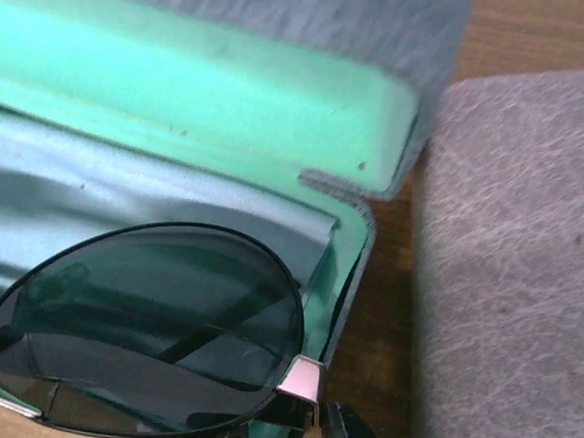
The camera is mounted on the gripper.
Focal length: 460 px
The dark-lensed sunglasses seen at [143, 320] lie to the gripper's left.
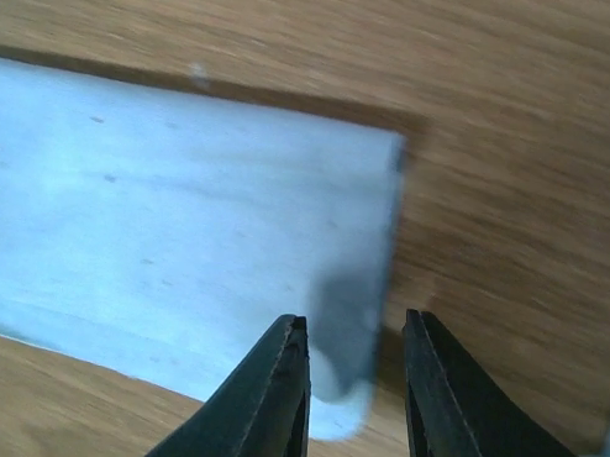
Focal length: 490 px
The cloth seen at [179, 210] lies to the gripper's left.
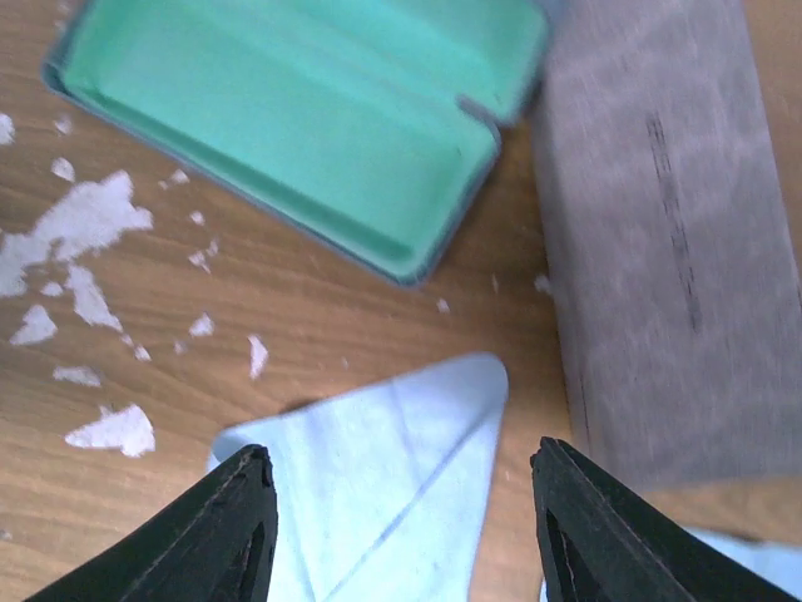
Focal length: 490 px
The grey case seen at [652, 225] lies to the gripper's right.
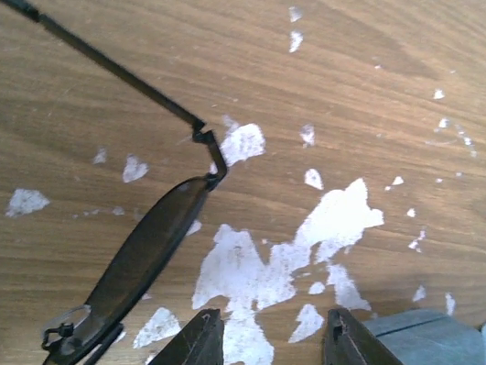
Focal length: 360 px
The blue-grey case seen at [437, 356] lies to the gripper's right.
